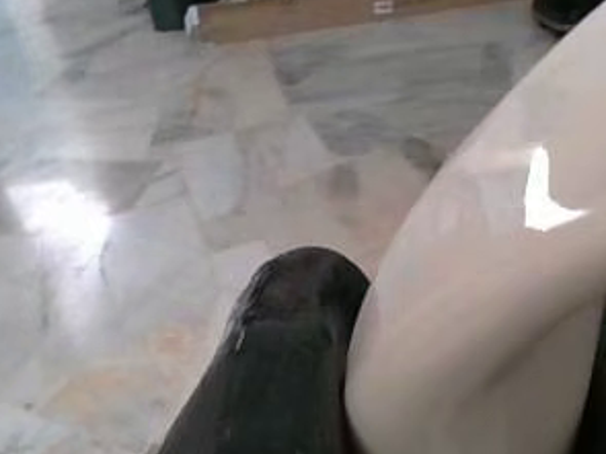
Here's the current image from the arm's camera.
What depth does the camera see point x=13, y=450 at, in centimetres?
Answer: 115.8 cm.
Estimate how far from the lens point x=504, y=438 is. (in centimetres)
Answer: 6.3 cm.
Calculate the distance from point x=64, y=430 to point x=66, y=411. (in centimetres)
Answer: 3.7 cm.
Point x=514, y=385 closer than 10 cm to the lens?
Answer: Yes.
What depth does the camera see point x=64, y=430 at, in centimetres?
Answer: 117.4 cm.
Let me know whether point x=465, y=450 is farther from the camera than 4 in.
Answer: No.
